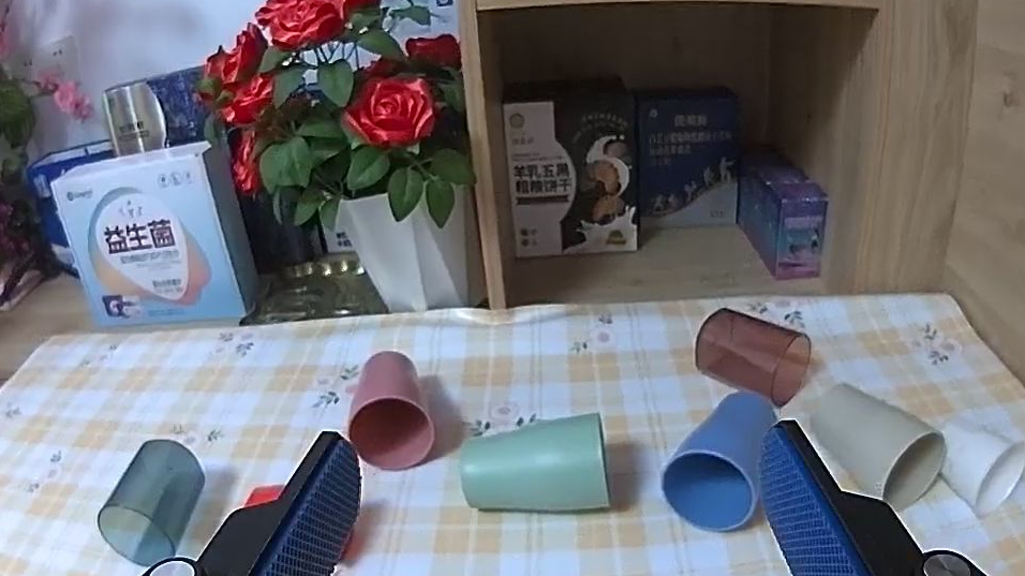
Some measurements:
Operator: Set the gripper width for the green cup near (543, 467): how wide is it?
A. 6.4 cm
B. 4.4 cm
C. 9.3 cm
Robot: A.
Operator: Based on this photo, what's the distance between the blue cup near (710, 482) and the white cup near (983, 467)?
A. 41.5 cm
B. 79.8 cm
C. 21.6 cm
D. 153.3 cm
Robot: C.
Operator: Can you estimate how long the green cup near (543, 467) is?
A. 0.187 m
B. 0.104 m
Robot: B.
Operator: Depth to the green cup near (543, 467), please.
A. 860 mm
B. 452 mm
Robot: B.
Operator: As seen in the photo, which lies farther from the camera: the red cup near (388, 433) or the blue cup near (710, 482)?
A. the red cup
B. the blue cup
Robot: A.
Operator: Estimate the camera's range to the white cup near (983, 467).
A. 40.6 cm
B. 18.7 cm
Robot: A.
